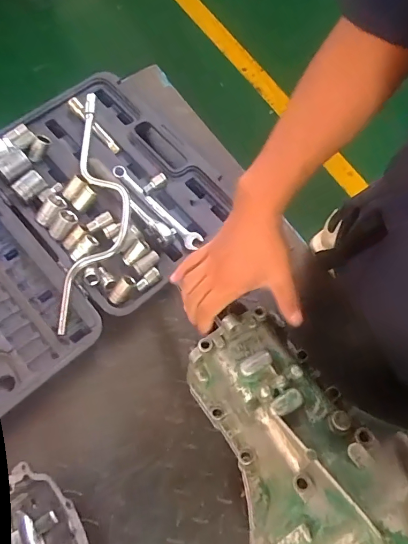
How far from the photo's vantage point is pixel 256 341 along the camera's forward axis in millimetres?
450

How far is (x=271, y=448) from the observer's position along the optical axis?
0.40 meters

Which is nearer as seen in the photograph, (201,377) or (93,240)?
(201,377)

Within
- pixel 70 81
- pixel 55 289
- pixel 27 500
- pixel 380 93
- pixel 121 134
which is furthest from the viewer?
pixel 70 81

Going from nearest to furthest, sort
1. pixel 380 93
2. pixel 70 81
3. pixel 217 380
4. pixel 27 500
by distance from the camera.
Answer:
1. pixel 380 93
2. pixel 217 380
3. pixel 27 500
4. pixel 70 81

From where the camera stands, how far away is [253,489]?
1.398 ft

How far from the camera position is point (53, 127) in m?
0.77

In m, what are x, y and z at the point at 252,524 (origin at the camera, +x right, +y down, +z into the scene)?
(0.048, 0.247, 0.411)

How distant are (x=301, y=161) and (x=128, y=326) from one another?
35.5 centimetres

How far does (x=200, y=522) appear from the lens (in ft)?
1.77

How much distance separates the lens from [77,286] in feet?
2.00

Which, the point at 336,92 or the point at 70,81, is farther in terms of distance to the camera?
the point at 70,81

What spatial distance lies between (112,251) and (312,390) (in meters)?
0.35

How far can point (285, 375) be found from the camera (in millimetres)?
414

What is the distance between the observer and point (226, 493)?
1.817 ft

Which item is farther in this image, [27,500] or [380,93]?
[27,500]

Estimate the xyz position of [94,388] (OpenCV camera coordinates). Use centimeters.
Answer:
(-15.7, 16.7, 60.2)

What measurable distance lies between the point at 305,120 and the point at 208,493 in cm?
47.1

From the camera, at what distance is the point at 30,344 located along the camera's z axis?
23.59 inches

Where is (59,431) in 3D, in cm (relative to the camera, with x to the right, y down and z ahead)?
(-20.0, 22.1, 58.1)

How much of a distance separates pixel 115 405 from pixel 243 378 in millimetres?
251

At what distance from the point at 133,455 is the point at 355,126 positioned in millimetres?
487

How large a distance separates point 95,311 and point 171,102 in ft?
1.42
